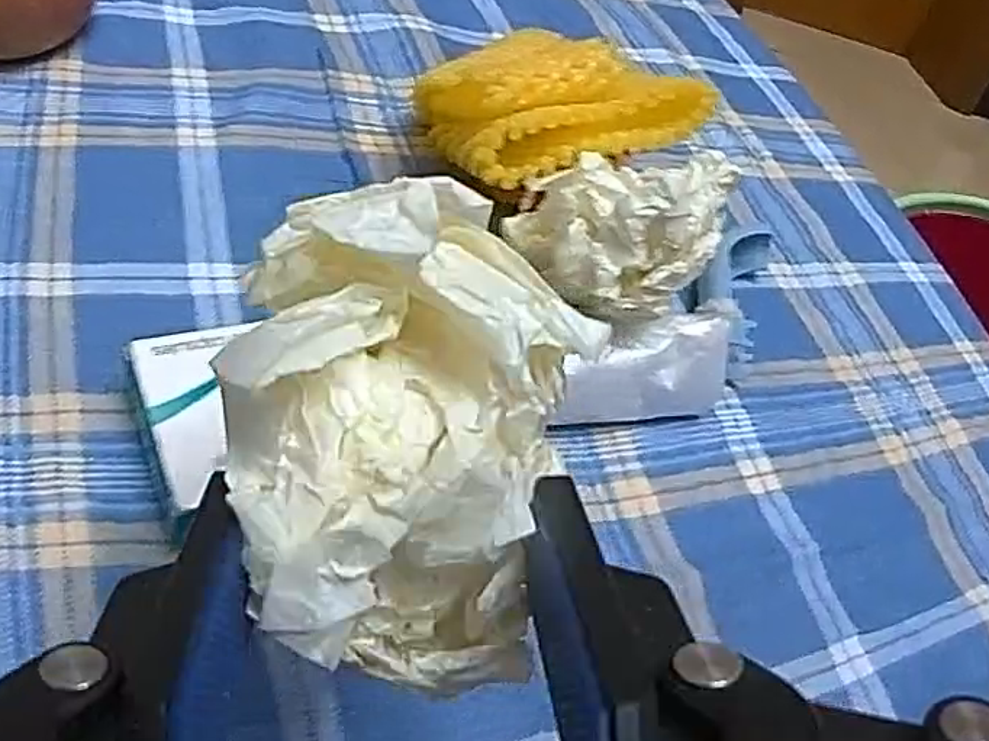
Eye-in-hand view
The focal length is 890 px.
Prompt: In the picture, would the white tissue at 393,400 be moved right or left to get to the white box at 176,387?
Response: left

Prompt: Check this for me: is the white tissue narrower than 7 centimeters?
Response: yes

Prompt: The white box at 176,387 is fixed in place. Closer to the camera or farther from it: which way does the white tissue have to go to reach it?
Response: farther

